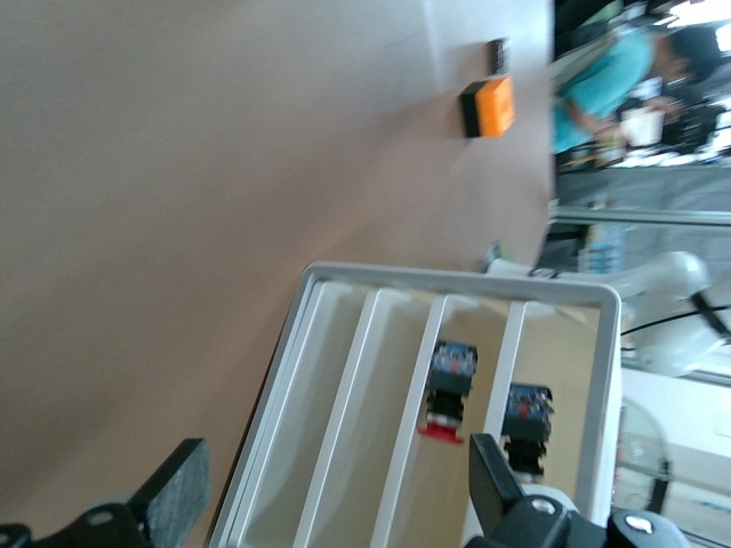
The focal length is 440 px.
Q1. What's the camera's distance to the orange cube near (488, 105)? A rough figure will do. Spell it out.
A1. Seventy-two centimetres.

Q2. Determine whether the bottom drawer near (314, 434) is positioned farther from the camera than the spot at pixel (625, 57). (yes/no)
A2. No.

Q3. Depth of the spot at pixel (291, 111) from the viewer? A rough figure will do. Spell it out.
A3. Forty-two centimetres.

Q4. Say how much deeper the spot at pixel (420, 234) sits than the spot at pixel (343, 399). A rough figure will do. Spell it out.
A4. Twenty-nine centimetres.

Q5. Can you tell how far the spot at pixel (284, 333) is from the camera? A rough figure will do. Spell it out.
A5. Forty-three centimetres.

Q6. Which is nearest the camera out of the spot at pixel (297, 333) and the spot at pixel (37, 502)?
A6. The spot at pixel (37, 502).

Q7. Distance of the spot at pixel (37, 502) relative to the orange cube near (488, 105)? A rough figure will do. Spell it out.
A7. Seventy-three centimetres.

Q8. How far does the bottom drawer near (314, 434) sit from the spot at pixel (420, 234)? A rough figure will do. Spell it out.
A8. Thirty-six centimetres.

